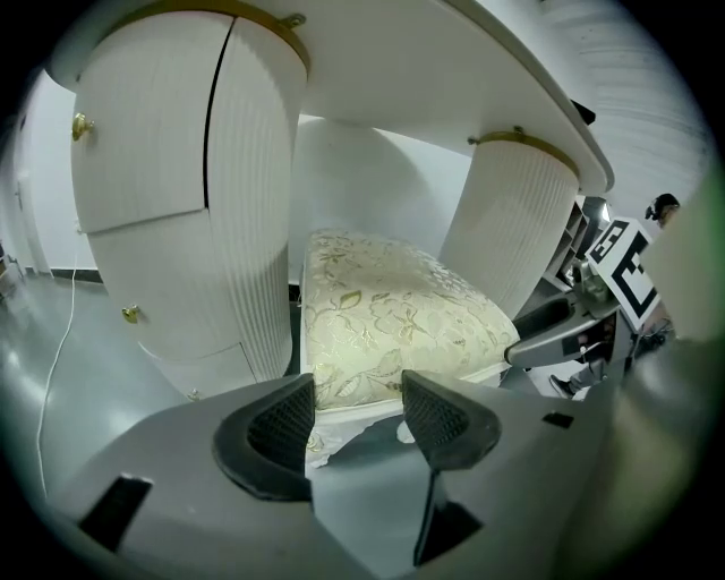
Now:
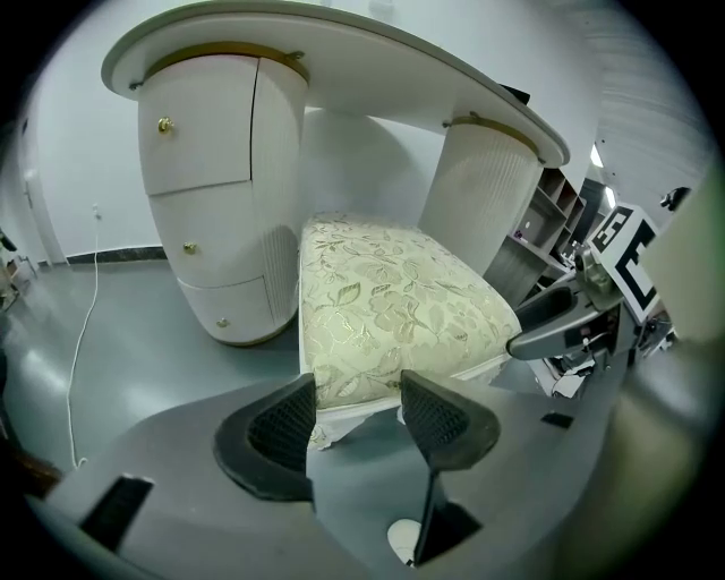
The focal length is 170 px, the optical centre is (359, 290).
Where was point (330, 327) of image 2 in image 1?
moved
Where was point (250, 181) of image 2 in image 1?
[207, 210]
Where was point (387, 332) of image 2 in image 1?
moved
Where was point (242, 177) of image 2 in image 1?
[195, 205]
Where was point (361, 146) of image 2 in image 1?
[366, 164]
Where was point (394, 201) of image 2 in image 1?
[402, 227]
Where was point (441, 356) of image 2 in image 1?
moved
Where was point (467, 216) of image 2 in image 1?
[504, 256]
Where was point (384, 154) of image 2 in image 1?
[392, 174]
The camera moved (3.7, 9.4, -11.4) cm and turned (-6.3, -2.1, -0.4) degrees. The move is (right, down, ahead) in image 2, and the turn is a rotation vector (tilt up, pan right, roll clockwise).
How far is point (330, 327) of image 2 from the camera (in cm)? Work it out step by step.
Same point in image 1: it moved, so can't triangulate
Estimated depth ≈ 10.9 cm
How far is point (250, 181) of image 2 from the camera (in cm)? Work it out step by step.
Same point in image 1: (207, 210)
Lens distortion: too large to triangulate
Estimated depth ≈ 25.3 cm
